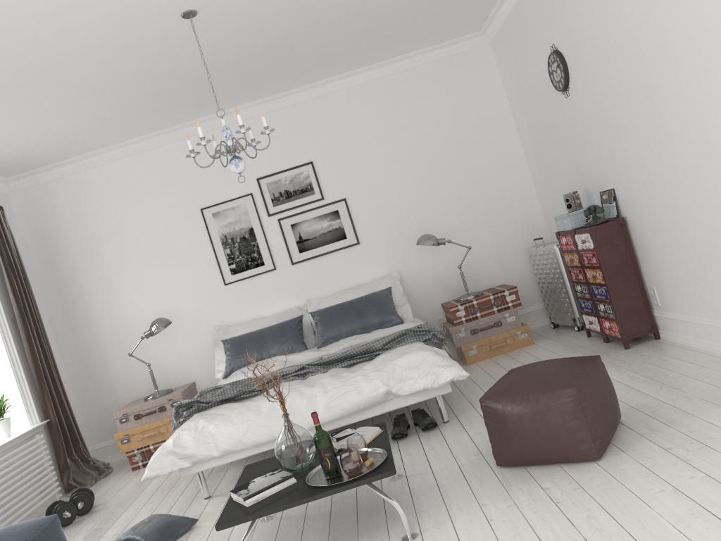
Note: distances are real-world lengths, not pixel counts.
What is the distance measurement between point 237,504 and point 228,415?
4.22 ft

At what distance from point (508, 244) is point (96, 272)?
4185 mm

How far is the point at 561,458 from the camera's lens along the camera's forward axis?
2.93 m

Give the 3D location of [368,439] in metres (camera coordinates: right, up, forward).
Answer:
(0.04, -0.87, 3.20)

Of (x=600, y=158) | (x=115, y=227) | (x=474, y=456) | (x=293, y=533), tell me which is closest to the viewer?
(x=293, y=533)

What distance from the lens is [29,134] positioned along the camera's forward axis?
5198mm

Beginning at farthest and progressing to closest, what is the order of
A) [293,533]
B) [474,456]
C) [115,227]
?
[115,227], [474,456], [293,533]

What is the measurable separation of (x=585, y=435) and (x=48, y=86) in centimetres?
411

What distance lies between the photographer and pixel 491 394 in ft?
10.3

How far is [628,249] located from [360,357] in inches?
83.1

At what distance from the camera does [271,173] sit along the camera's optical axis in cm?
632

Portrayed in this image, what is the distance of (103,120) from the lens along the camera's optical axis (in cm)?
542

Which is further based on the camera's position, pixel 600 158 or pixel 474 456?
pixel 600 158

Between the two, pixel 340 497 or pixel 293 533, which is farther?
pixel 340 497

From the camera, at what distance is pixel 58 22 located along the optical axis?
3.58 meters

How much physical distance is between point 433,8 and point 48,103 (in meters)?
3.14

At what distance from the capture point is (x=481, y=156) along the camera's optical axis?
635 centimetres

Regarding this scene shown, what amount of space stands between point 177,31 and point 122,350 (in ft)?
11.3

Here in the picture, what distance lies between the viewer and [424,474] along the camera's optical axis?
3389 mm

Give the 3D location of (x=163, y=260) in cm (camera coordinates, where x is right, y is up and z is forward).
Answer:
(-199, 10, 631)

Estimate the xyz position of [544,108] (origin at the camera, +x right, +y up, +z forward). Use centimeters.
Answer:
(161, 141, 545)

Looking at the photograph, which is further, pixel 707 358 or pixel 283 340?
pixel 283 340

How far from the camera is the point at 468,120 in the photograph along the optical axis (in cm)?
634
